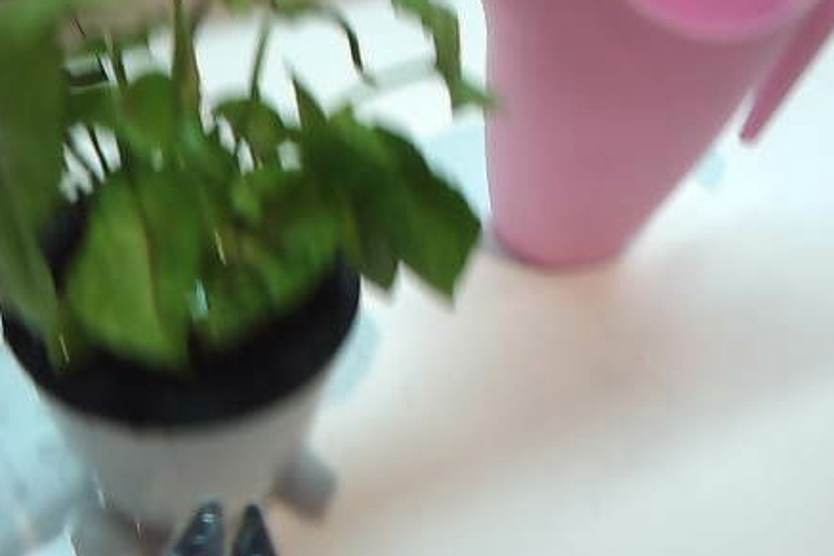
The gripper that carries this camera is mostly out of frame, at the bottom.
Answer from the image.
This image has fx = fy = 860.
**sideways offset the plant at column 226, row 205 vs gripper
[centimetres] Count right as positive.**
-1.8

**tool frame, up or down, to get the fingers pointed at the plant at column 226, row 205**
down

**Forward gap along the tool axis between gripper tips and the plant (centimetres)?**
15.2

